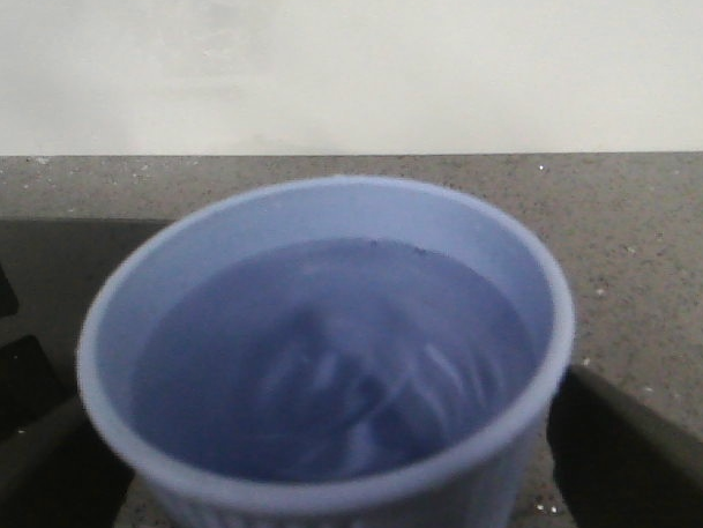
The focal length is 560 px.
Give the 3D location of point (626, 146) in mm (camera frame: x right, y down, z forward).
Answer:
(183, -79, 378)

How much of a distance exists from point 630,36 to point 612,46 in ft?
0.037

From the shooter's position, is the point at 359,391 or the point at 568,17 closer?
the point at 359,391

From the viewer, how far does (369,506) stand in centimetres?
7.0

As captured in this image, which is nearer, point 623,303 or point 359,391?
point 359,391

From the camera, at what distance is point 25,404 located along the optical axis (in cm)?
22.7

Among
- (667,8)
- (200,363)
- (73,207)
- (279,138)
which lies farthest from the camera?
(279,138)

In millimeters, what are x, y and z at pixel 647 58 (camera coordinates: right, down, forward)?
(181, -126, 348)

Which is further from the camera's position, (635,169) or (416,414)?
(635,169)

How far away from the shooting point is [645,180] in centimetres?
34.8

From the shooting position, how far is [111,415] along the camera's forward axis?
0.086 m

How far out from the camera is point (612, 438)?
8.5 centimetres

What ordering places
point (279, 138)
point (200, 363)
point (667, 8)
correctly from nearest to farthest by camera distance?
point (200, 363) → point (667, 8) → point (279, 138)

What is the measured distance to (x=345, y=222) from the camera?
0.135 metres

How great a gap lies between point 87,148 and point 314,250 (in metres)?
0.358

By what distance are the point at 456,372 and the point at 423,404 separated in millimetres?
13

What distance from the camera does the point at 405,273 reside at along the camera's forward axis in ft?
0.441

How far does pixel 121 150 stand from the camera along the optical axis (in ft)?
1.399

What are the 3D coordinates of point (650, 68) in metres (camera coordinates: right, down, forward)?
(0.185, -0.121, 0.350)

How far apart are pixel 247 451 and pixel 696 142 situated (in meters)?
0.370

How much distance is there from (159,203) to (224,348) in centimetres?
25.7

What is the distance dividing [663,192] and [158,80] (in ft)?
1.095

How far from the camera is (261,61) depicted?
1.231 ft
